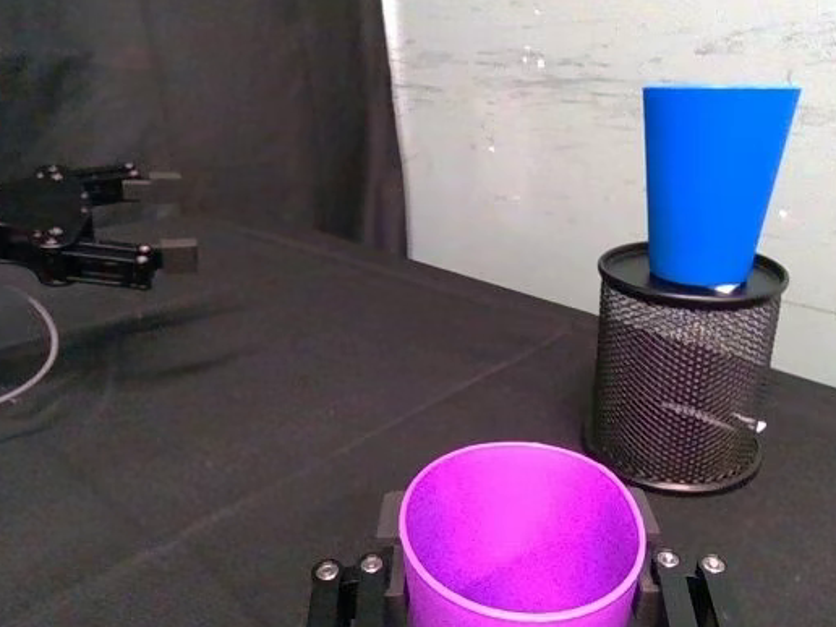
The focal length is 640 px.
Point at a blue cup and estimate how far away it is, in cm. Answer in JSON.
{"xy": [712, 187], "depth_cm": 25.9}
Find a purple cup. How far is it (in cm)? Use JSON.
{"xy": [520, 559], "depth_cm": 16.8}
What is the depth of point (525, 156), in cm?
87.6
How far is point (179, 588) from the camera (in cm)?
24.6
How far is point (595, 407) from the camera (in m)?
0.33
